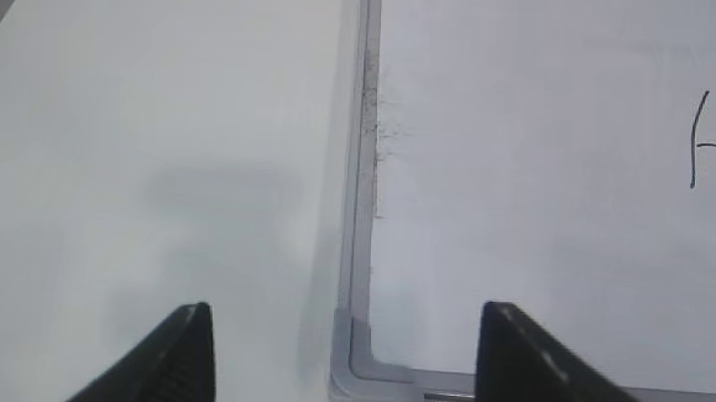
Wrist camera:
Q1. How much farther forward along the gripper's axis is the board at (x=532, y=182) than the fingertips (inches)?
A1. about 10.0 in

Q2. How far apart sideways are the gripper tips and the board at (x=532, y=182), and in what direction (inches)?
A2. right by 4.7 in

